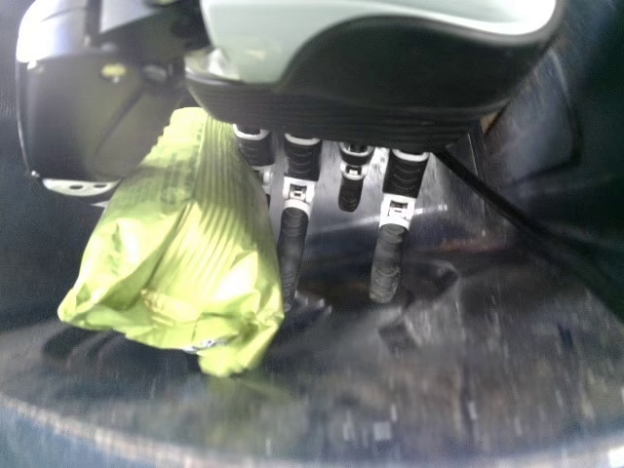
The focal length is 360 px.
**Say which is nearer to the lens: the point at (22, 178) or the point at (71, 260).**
point at (22, 178)

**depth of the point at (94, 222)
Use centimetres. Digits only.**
26.6

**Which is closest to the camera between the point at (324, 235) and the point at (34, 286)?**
point at (34, 286)

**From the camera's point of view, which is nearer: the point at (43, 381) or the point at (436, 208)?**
point at (43, 381)

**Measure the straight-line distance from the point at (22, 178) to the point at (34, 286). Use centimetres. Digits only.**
7.7

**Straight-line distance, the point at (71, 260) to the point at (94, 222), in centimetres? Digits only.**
4.2

